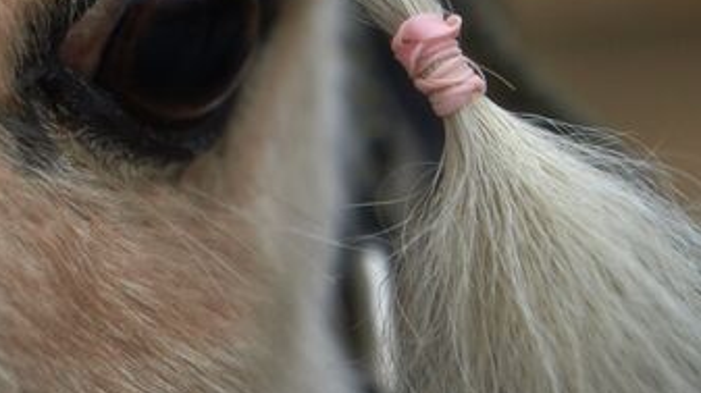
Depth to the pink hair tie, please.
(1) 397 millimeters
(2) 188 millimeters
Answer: 1
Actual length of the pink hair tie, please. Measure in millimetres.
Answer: 18 millimeters
